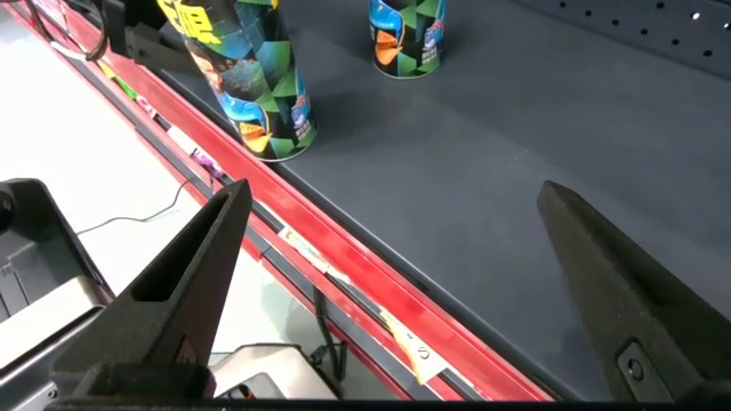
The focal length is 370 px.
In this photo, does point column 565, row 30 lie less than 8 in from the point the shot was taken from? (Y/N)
N.
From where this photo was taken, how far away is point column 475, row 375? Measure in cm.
23.3 cm or so.
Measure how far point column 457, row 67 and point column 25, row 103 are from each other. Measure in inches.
The distance is about 92.5 in.
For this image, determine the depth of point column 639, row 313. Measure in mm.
About 75 mm.
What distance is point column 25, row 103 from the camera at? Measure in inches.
That's 72.8 in.
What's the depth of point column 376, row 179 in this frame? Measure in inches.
That's 11.1 in.
